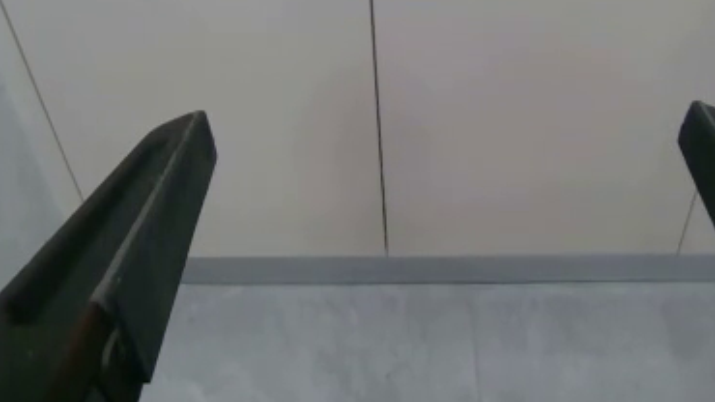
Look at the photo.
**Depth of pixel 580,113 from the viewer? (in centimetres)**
About 73.4 centimetres from the camera.

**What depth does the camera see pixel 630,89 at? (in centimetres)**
The camera is 70.8 centimetres from pixel 630,89.

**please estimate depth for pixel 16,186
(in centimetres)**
Somewhere near 76.9 centimetres.

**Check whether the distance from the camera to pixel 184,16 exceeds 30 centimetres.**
Yes.

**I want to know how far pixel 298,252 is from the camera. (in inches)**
35.8 inches, roughly.

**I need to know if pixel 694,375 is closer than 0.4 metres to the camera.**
No.

